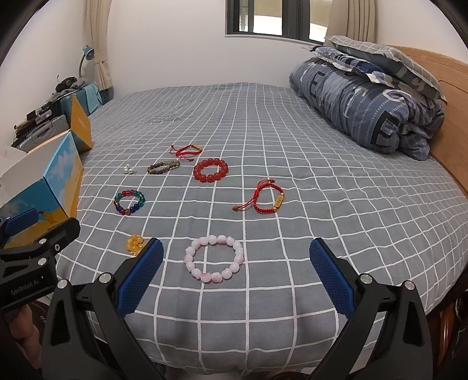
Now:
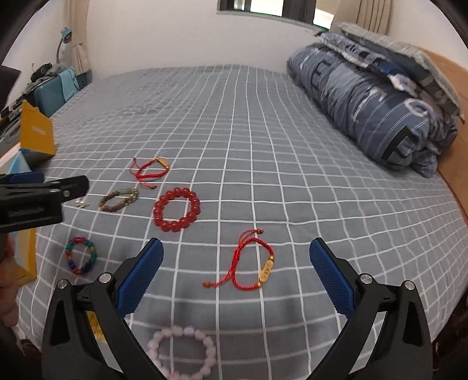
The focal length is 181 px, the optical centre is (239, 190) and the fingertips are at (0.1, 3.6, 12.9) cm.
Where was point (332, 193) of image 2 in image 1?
[326, 162]
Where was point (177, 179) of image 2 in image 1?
[209, 155]
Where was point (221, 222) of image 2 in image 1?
[244, 176]
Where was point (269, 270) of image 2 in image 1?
[281, 201]
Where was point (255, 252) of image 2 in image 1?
[270, 192]
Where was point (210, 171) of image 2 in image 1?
[233, 151]
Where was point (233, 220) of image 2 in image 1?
[252, 175]
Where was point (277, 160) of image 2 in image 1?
[283, 145]
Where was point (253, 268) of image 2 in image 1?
[269, 201]
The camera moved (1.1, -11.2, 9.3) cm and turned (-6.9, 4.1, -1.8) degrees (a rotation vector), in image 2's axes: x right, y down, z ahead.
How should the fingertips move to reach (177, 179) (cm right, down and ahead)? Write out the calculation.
Match in image 1: (209, 155)
Lens distortion: small
Without the rotation = (209, 155) rotated by (6.9, -4.1, 1.8) degrees = (196, 130)
Parallax in y = 130 - 179 = -49 px
Pixels from centre = 130 - 190 = -60 px
Depth = (focal length * move down - pixels from centre * move ahead) / parallax = (181 * (-11.2) - (-60) * 9.3) / (-49) = (-2027.2 - (-558)) / (-49) = -1469.2 / (-49) = 30.0 cm
Right of the camera ≈ -10.8 cm
Down from the camera ≈ -1.9 cm
Offset = (right, down, depth) - fingertips = (-10.8, -1.9, 30.0) - (0.1, 3.6, 12.9) = (-10.9, -5.5, 17.1) cm
Is that point where the fingertips would close? no
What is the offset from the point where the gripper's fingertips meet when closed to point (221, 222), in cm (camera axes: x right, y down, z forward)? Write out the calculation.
Match in image 1: (244, 176)
Lens distortion: small
Without the rotation = (244, 176) rotated by (6.9, -4.1, 1.8) degrees = (232, 154)
Parallax in y = 154 - 222 = -68 px
Pixels from centre = 154 - 190 = -36 px
Depth = (focal length * move down - pixels from centre * move ahead) / parallax = (181 * (-11.2) - (-36) * 9.3) / (-68) = (-2027.2 - (-334.8)) / (-68) = -1692.4 / (-68) = 24.9 cm
Right of the camera = (x - centre x) * depth / focal length = (221 - 239) * 24.9 / 181 = -2.5 cm
Down from the camera = (y - centre y) * depth / focal length = (222 - 190) * 24.9 / 181 = 4.4 cm
Offset = (right, down, depth) - fingertips = (-2.5, 4.4, 24.9) - (0.1, 3.6, 12.9) = (-2.6, 0.8, 12.0) cm
Is that point where the fingertips would close? no
